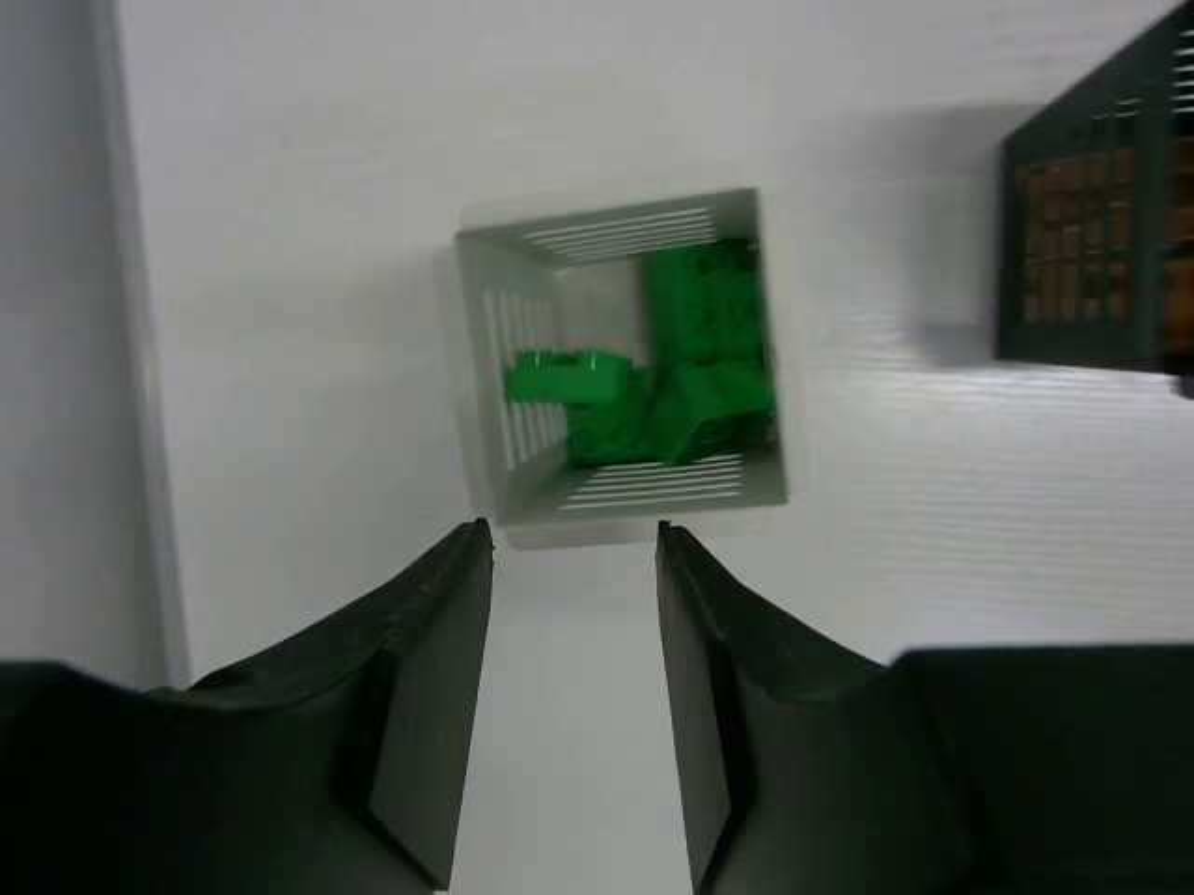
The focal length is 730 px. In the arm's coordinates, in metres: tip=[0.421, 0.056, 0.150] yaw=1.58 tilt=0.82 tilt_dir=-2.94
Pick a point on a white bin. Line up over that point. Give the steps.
White bin: pixel (489, 392)
Where the gripper would land: (607, 509)
Gap right in the picture ≈ -0.032 m
Gap up in the picture ≈ 0.030 m
Picture right, in the arm's axes = (cos(yaw), sin(yaw)) = (cos(1.58), sin(1.58)) = (-0.009, 1.000)
Picture up, in the arm's axes = (-sin(yaw), cos(yaw)) = (-1.000, -0.009)
Move = gap right × picture right + gap up × picture up = -0.032 × (-0.009, 1.000) + 0.030 × (-1.000, -0.009) = (-0.030, -0.032) m
Goal = tip + move = (0.421, 0.056) + (-0.030, -0.032) = (0.391, 0.024) m
Distance to move = √((-0.030)² + (-0.032)²) = 0.044 m
Lined up before moving (within 0.02 m)? 0.044 ≥ 0.02, so no
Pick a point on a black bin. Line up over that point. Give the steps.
Black bin: pixel (1101, 224)
Where the gripper would land: (607, 509)
Gap right in the picture ≈ 0.118 m
Gap up in the picture ≈ 0.069 m
Picture right, in the arm's axes = (cos(yaw), sin(yaw)) = (cos(1.58), sin(1.58)) = (-0.009, 1.000)
Picture up, in the arm's axes = (-sin(yaw), cos(yaw)) = (-1.000, -0.009)
Move = gap right × picture right + gap up × picture up = 0.118 × (-0.009, 1.000) + 0.069 × (-1.000, -0.009) = (-0.070, 0.117) m
Goal = tip + move = (0.421, 0.056) + (-0.070, 0.117) = (0.351, 0.173) m
Distance to move = √((-0.070)² + 0.117²) = 0.136 m
Lined up before moving (within 0.02 m)? 0.136 ≥ 0.02, so no
